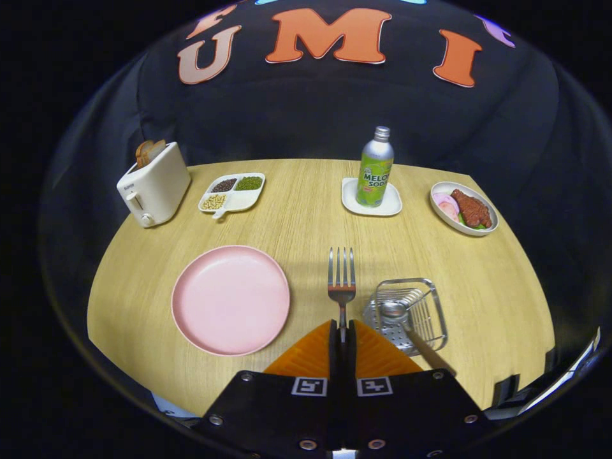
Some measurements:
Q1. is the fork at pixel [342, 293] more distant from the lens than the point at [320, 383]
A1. yes

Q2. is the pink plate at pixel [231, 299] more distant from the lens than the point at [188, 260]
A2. no

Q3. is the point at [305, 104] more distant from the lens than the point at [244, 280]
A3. yes

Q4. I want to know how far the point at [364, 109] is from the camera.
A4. 50.0cm

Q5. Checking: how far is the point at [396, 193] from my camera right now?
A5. 45.5cm

